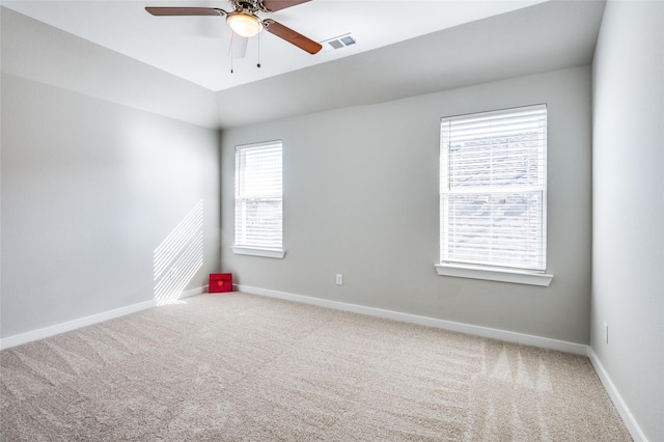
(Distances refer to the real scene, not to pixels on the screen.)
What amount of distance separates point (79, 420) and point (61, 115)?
2.77 meters

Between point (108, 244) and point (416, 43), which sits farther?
point (108, 244)

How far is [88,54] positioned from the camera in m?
2.89

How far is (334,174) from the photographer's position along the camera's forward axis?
3822mm

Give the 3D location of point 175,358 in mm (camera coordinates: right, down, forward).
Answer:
(-1265, 1114, 2547)

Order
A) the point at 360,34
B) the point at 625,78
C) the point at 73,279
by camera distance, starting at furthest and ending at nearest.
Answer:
the point at 73,279, the point at 360,34, the point at 625,78

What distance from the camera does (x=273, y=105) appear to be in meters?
4.01

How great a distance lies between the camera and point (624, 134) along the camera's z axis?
1776 millimetres

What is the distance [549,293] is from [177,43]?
3.98 metres

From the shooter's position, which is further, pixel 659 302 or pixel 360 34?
pixel 360 34

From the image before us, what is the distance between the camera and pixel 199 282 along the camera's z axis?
4.54 m

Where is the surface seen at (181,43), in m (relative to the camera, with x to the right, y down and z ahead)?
(-1.38, -1.62, 2.86)

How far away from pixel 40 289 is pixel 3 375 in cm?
91

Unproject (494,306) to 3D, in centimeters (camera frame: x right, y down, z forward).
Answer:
(152, 80, 294)

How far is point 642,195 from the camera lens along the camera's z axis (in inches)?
59.4

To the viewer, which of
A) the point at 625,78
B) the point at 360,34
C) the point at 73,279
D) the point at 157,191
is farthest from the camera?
the point at 157,191

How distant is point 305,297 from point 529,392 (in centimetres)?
259

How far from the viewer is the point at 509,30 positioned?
2453 millimetres

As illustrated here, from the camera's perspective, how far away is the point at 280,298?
425cm

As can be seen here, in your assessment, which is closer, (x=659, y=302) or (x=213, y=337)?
(x=659, y=302)

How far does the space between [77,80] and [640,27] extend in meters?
4.26

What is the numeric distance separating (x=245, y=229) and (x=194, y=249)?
746 millimetres

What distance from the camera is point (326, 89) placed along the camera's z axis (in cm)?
355
